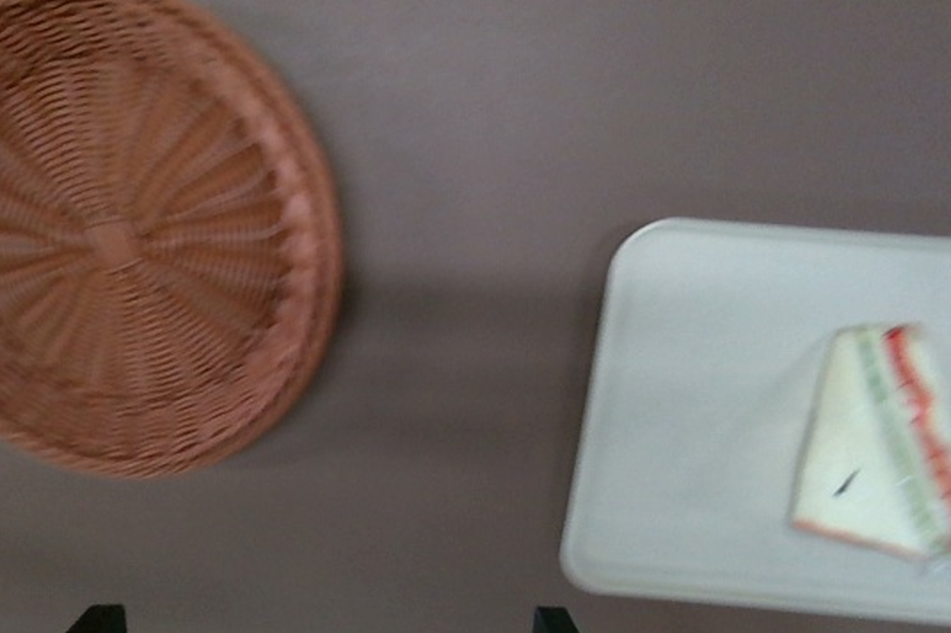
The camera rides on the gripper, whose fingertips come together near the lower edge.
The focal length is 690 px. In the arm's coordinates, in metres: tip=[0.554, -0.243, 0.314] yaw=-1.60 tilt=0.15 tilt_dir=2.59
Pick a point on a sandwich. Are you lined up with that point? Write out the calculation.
Sandwich: at (880, 441)
Spot straight below the gripper: (401, 336)
Gap right in the image ~ 0.315 m
Gap up in the image ~ -0.066 m
Image right, in the arm's axes = (cos(yaw), sin(yaw)) = (cos(-1.60), sin(-1.60)) = (-0.029, -1.000)
Image up, in the arm's axes = (-sin(yaw), cos(yaw)) = (1.000, -0.029)
Move = gap right * image right + gap up * image up = 0.315 * (-0.029, -1.000) + (-0.066) * (1.000, -0.029) = (-0.075, -0.313) m
Goal = tip + move = (0.554, -0.243) + (-0.075, -0.313) = (0.479, -0.556) m
Distance to move = sqrt((-0.075)**2 + (-0.313)**2) = 0.322 m
Lined up (within 0.02 m)? 0.322 >= 0.02, so no
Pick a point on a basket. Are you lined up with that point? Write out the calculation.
Basket: at (96, 212)
Spot straight below the gripper: (401, 336)
Gap right in the image ~ -0.193 m
Gap up in the image ~ 0.083 m
Image right, in the arm's axes = (cos(yaw), sin(yaw)) = (cos(-1.60), sin(-1.60)) = (-0.029, -1.000)
Image up, in the arm's axes = (-sin(yaw), cos(yaw)) = (1.000, -0.029)
Move = gap right * image right + gap up * image up = -0.193 * (-0.029, -1.000) + 0.083 * (1.000, -0.029) = (0.089, 0.191) m
Goal = tip + move = (0.554, -0.243) + (0.089, 0.191) = (0.643, -0.052) m
Distance to move = sqrt(0.089**2 + 0.191**2) = 0.211 m
Lined up (within 0.02 m)? 0.211 >= 0.02, so no
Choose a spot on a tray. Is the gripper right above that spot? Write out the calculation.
Tray: at (687, 424)
Spot straight below the gripper: (401, 336)
Gap right in the image ~ 0.195 m
Gap up in the image ~ -0.060 m
Image right, in the arm's axes = (cos(yaw), sin(yaw)) = (cos(-1.60), sin(-1.60)) = (-0.029, -1.000)
Image up, in the arm's axes = (-sin(yaw), cos(yaw)) = (1.000, -0.029)
Move = gap right * image right + gap up * image up = 0.195 * (-0.029, -1.000) + (-0.060) * (1.000, -0.029) = (-0.066, -0.193) m
Goal = tip + move = (0.554, -0.243) + (-0.066, -0.193) = (0.488, -0.436) m
Distance to move = sqrt((-0.066)**2 + (-0.193)**2) = 0.204 m
Lined up (within 0.02 m)? 0.204 >= 0.02, so no
